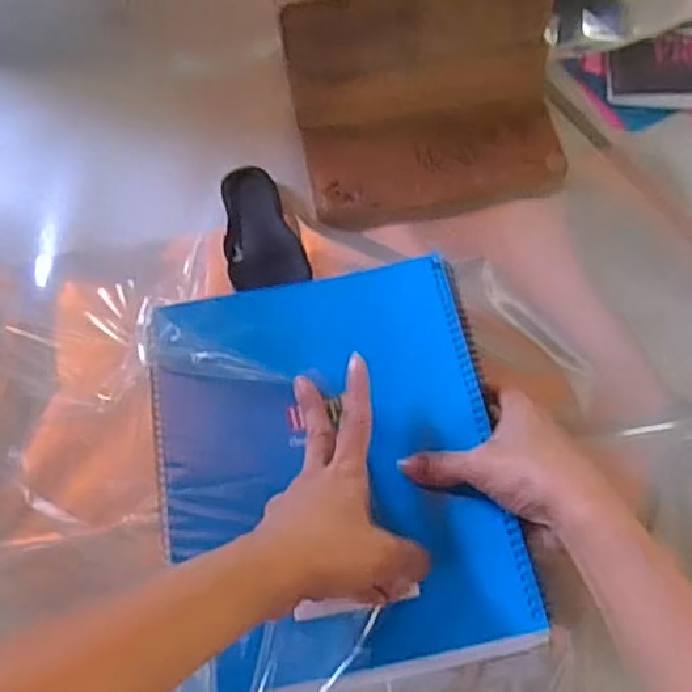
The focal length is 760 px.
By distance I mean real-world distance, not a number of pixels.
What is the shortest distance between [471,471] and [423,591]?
73mm

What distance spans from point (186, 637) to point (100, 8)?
0.588 meters

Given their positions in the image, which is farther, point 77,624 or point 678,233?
point 678,233

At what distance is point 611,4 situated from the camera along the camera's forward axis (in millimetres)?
686

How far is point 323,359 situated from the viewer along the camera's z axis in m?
0.493

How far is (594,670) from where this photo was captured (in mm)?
471

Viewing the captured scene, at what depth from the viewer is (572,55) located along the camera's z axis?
671 millimetres

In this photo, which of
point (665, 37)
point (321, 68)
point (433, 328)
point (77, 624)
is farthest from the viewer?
point (665, 37)

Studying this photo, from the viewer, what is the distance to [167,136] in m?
0.659

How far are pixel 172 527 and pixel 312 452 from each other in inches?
3.81

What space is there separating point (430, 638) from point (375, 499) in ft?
0.274

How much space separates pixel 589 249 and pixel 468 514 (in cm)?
26.7

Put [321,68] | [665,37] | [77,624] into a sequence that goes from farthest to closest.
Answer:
[665,37] > [321,68] > [77,624]

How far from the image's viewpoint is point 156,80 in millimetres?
687

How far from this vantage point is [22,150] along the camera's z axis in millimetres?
650

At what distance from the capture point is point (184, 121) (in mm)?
669

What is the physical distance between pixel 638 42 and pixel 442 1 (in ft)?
0.680

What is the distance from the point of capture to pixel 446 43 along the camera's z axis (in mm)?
583

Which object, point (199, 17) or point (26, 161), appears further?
point (199, 17)

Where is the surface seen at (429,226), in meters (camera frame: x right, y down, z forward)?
(0.067, -0.096, 0.603)

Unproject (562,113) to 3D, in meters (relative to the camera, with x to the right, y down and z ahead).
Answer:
(0.187, -0.201, 0.645)

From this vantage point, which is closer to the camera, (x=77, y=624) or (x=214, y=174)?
(x=77, y=624)

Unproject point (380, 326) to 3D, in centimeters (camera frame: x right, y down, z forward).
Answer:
(2.3, -1.3, 49.7)
